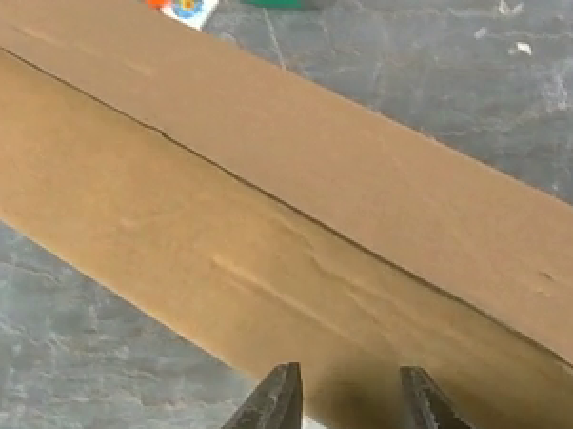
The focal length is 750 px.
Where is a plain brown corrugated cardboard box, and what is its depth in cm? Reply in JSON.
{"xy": [482, 279], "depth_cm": 13.4}
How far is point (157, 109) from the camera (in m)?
0.16
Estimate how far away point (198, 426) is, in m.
0.35
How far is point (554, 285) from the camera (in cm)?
13.7
